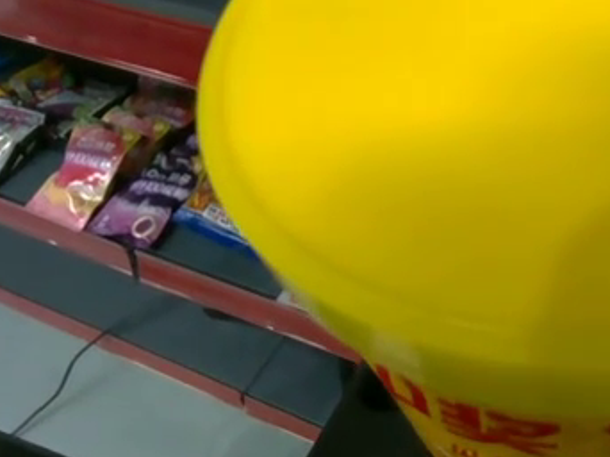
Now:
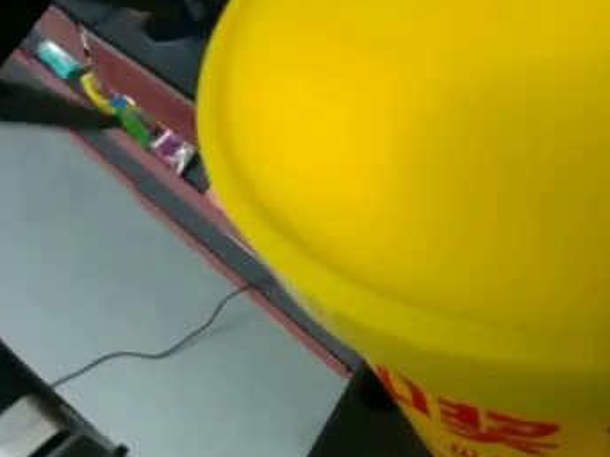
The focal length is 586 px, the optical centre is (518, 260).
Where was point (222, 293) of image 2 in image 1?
[70, 354]
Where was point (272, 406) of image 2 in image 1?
out of view
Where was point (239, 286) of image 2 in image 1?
[90, 338]
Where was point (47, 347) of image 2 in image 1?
out of view
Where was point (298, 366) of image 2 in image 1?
[182, 410]
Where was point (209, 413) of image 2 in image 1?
out of view
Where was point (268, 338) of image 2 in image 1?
[138, 388]
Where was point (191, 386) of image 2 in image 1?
out of view
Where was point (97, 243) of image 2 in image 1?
out of view
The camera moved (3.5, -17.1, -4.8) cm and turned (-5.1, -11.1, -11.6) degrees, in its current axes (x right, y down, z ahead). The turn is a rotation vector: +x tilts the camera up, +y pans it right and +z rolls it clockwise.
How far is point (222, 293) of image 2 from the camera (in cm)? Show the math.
Same point in image 1: (70, 354)
Lens distortion: small
Without the rotation = (70, 354) rotated by (5.1, 11.1, 11.6) degrees = (226, 223)
Parallax in y = 223 - 293 = -70 px
Pixels from centre = 223 - 260 = -37 px
Depth = (focal length · move down - pixels from centre · move ahead) / parallax = (586 · (-17.1) - (-37) · (-4.8)) / (-70) = (-10020.6 - 177.6) / (-70) = -10198.2 / (-70) = 145.7 cm
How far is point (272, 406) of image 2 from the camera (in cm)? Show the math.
Same point in image 1: out of view, so can't triangulate
Depth by eye ≈ 132.8 cm
